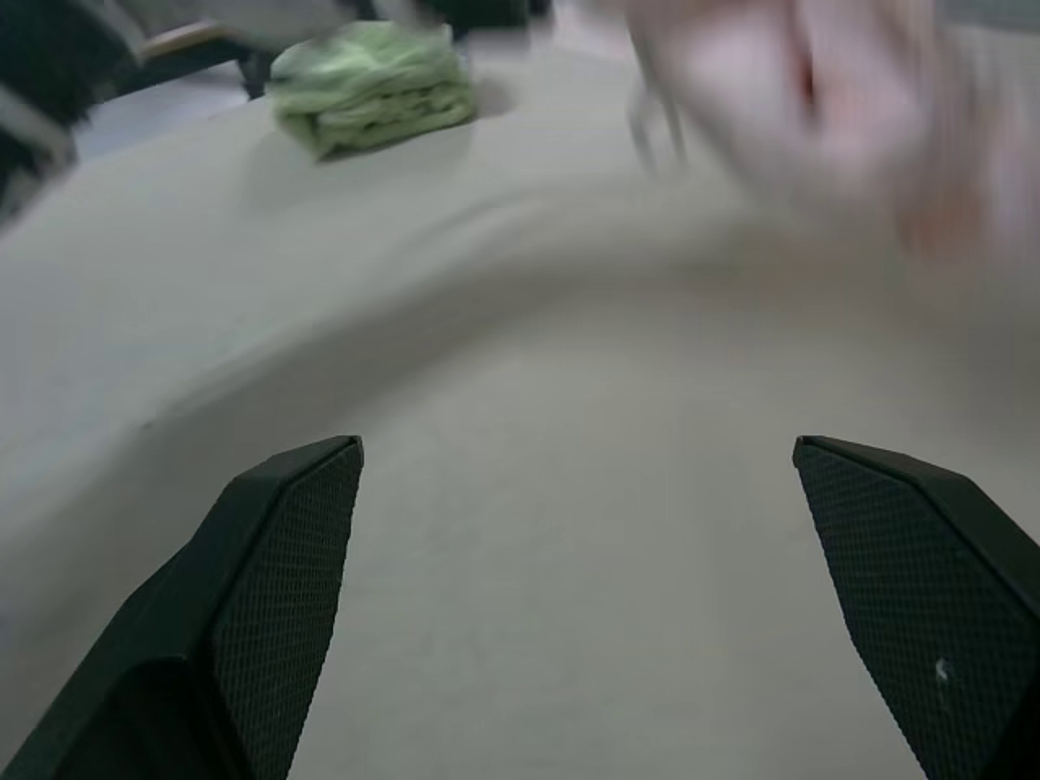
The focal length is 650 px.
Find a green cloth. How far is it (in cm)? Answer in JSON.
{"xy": [381, 82], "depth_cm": 48.0}
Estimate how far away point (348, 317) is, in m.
0.299
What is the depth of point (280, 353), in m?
0.290
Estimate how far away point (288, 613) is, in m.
0.071
